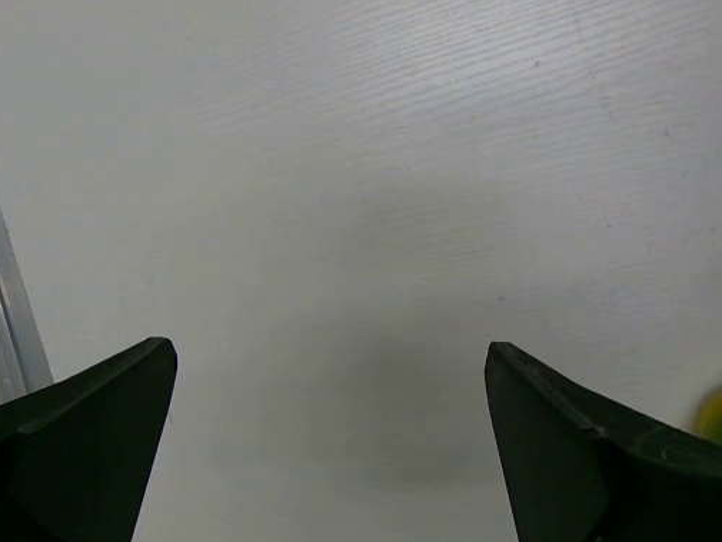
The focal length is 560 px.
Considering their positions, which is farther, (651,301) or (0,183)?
(0,183)

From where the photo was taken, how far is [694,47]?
27.4 cm

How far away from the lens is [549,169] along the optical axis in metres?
0.295

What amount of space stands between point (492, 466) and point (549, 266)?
12.3 cm

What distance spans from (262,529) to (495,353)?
0.288 meters

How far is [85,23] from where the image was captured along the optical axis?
0.327m

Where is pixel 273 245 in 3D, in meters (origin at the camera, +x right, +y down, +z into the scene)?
(-0.051, -0.015, 0.330)

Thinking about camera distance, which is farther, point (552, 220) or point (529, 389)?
point (552, 220)

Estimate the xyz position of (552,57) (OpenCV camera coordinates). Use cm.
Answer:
(9.6, -10.7, 28.6)

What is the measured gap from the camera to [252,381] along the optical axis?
348 mm

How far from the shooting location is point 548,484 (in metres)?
0.101

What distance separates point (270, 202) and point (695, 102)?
0.737ft

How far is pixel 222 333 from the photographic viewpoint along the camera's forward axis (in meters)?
0.346

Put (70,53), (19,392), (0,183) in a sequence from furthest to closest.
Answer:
(19,392) → (0,183) → (70,53)

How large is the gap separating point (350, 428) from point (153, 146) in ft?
0.679

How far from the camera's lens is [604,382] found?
0.309 m

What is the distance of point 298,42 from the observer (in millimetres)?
307

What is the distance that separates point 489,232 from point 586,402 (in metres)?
0.214

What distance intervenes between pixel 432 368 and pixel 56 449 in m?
0.254

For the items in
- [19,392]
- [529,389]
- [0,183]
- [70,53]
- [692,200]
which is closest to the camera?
[529,389]

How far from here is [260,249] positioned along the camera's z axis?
0.332 meters

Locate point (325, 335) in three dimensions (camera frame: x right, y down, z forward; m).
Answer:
(-0.021, 0.038, 0.334)

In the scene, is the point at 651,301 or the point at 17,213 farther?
the point at 17,213
